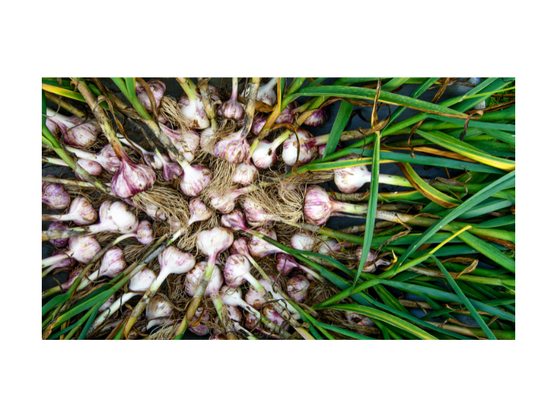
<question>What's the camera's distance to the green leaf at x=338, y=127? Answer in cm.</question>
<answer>40.7</answer>
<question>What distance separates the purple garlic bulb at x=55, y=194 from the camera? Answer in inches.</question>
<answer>17.8</answer>
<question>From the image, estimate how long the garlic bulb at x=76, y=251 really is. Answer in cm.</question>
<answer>8.3</answer>
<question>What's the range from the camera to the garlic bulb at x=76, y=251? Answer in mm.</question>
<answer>456</answer>
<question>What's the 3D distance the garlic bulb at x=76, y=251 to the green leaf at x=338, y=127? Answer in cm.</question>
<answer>39.4</answer>
